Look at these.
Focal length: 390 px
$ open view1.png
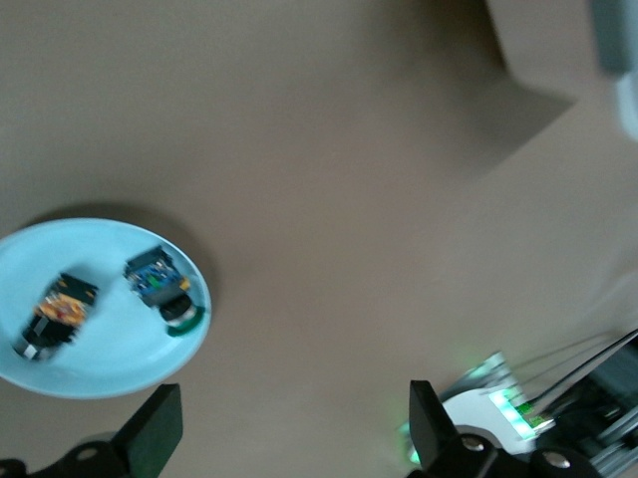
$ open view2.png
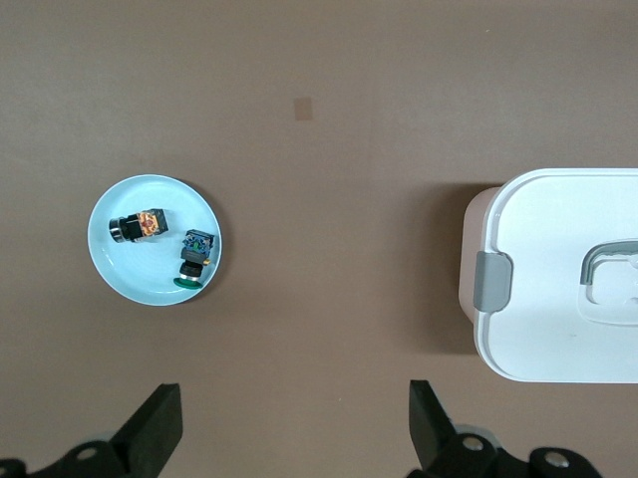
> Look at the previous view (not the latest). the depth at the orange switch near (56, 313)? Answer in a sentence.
The z-distance from the camera to the orange switch near (56, 313) is 30.6 centimeters.
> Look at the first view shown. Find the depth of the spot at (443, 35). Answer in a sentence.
The camera depth at the spot at (443, 35) is 34.0 centimeters.
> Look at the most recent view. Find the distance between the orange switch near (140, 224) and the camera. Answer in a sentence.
Measured from the camera, the orange switch near (140, 224) is 51.4 centimeters away.
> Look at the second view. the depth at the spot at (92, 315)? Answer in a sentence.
The distance between the lens and the spot at (92, 315) is 57.1 centimeters.
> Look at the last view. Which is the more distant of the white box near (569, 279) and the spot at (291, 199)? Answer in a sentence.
Of the white box near (569, 279) and the spot at (291, 199), the one with the larger depth is the spot at (291, 199).
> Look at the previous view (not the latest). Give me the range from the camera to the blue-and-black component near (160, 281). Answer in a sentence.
The blue-and-black component near (160, 281) is at a depth of 32.2 centimeters.
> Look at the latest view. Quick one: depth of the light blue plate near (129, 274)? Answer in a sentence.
The camera depth at the light blue plate near (129, 274) is 55.9 centimeters.
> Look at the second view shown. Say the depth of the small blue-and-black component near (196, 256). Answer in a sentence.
The depth of the small blue-and-black component near (196, 256) is 52.4 centimeters.
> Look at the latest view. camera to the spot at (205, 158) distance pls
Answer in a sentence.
The photo places the spot at (205, 158) at a depth of 53.5 centimeters.
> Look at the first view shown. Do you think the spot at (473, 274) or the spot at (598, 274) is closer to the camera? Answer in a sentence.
Between the spot at (473, 274) and the spot at (598, 274), the one more in the foreground is the spot at (473, 274).
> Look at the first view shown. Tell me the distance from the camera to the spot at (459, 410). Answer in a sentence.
The spot at (459, 410) sits 57.7 centimeters from the camera.
